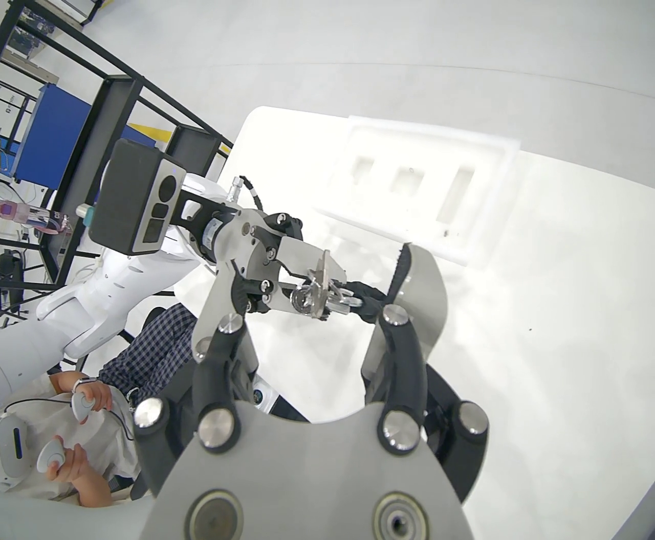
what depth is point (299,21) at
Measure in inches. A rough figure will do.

63 inches

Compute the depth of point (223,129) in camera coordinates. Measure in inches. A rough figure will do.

67 inches

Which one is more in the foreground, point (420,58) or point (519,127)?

point (519,127)

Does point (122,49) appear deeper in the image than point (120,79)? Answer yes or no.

yes

